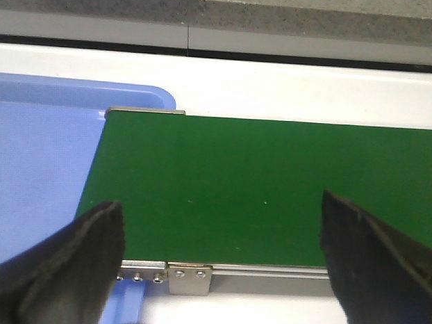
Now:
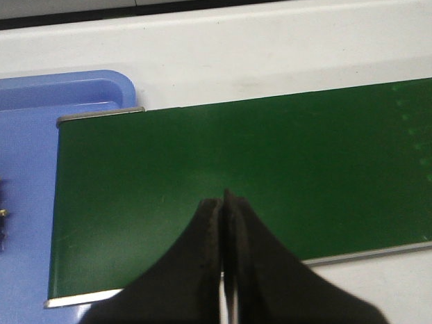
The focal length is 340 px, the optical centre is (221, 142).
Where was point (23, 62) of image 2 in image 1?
[81, 72]
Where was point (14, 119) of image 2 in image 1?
[61, 114]
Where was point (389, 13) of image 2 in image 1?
[408, 89]
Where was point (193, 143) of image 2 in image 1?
[225, 147]
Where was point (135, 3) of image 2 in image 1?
[187, 46]
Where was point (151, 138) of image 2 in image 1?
[187, 136]
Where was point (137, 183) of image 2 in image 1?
[169, 170]
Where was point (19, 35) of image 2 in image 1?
[82, 52]
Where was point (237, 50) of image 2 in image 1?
[269, 95]
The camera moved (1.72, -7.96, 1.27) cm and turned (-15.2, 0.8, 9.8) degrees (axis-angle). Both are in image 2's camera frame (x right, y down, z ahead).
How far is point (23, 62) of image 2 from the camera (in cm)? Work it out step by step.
Match in image 1: (81, 72)
Lens distortion: small
Corrected for the turn = (81, 72) rotated by (15.2, -0.8, -9.8) degrees = (44, -1)
Parallax in y = -1 − 62 = -63 px
Pixels from centre = -1 − 142 = -143 px
Depth = (focal length × move down − pixels from centre × move ahead) / parallax = (340 × (-7.96) − (-143) × 1.27) / (-63) = (-2706.4 − (-181.61)) / (-63) = -2524.79 / (-63) = 40.1 cm
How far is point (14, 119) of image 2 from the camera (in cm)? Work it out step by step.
Match in image 1: (61, 114)
Lens distortion: small
Corrected for the turn = (61, 114) rotated by (15.2, -0.8, -9.8) degrees = (37, 49)
Parallax in y = 49 − 119 = -70 px
Pixels from centre = 49 − 142 = -93 px
Depth = (focal length × move down − pixels from centre × move ahead) / parallax = (340 × (-7.96) − (-93) × 1.27) / (-70) = (-2706.4 − (-118.11)) / (-70) = -2588.29 / (-70) = 37.0 cm
